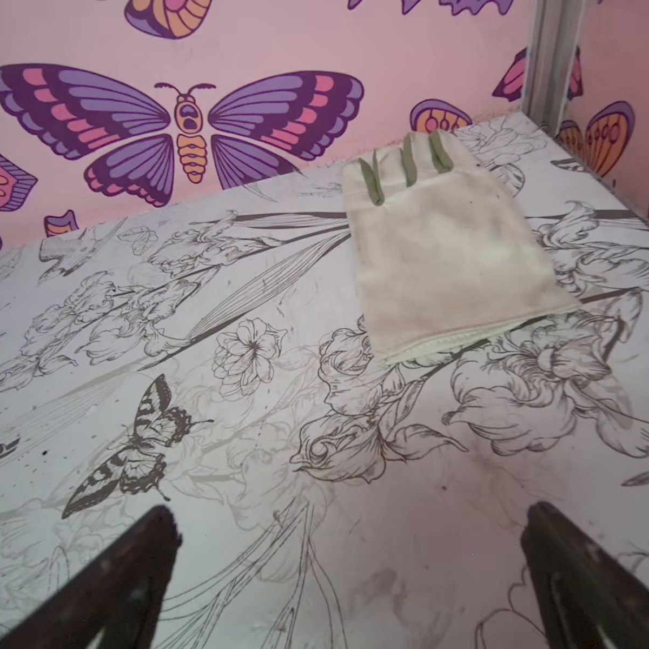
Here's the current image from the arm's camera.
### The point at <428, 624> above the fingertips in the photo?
no

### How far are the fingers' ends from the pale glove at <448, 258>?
approximately 8.3 inches

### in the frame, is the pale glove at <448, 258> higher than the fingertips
yes

